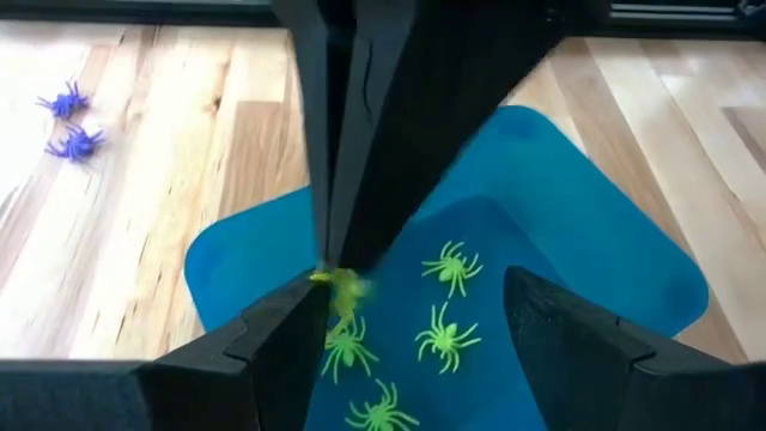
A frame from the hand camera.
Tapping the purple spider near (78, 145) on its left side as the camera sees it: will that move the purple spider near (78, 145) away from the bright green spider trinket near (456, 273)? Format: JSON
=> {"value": "no"}
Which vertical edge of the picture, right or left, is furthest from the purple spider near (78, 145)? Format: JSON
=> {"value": "right"}
